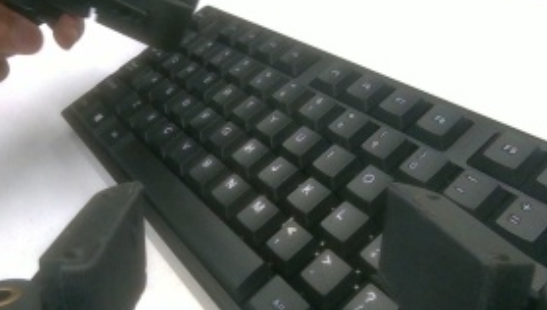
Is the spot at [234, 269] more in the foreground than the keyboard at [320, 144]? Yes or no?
Yes
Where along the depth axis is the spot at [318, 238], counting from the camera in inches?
6.3 in
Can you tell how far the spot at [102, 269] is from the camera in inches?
2.6 in
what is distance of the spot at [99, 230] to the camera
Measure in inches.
2.9 in
